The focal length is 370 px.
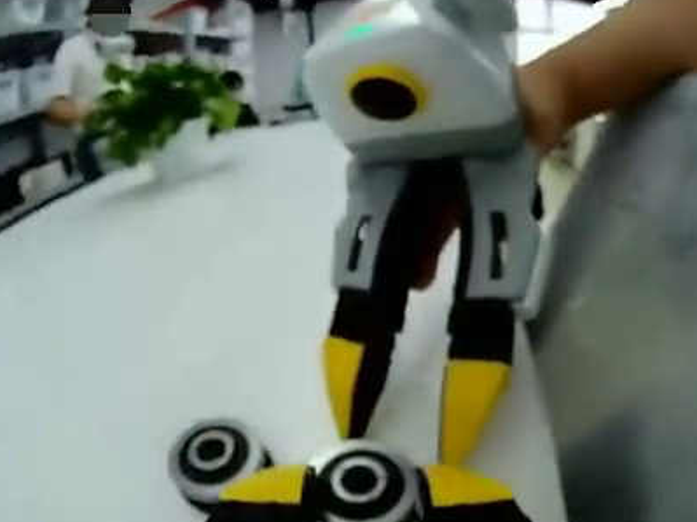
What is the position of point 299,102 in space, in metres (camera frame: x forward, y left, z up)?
(1.952, 0.275, 0.898)

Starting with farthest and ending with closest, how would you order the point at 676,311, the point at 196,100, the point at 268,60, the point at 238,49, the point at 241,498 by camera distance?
the point at 268,60 > the point at 238,49 > the point at 196,100 > the point at 676,311 > the point at 241,498

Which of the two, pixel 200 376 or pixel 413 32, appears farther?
pixel 200 376

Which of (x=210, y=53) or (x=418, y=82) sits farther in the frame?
(x=210, y=53)

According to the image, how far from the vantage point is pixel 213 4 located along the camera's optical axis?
125.71 inches

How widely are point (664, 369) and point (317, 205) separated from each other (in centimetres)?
41.2

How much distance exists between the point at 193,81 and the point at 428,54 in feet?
2.33

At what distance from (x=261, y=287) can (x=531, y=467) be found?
0.23 metres

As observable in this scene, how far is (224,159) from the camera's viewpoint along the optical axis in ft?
3.05

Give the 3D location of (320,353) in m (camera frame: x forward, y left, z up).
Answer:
(0.212, 0.016, -0.054)

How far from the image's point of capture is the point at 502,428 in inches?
5.93

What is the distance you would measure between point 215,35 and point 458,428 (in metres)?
4.10

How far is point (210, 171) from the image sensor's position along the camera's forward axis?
0.80 metres

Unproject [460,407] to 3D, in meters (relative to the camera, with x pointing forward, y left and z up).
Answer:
(0.120, -0.040, -0.051)

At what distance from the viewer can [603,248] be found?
19.4 centimetres

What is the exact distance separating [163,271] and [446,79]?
0.32 meters

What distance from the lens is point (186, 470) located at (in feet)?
0.39

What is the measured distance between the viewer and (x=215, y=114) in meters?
0.71

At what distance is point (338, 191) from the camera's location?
20.75 inches

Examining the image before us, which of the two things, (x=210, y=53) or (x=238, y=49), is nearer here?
(x=210, y=53)

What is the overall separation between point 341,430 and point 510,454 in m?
0.08

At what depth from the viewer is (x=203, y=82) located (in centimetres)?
65.6

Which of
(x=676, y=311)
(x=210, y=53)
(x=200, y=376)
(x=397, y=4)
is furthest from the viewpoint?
(x=210, y=53)
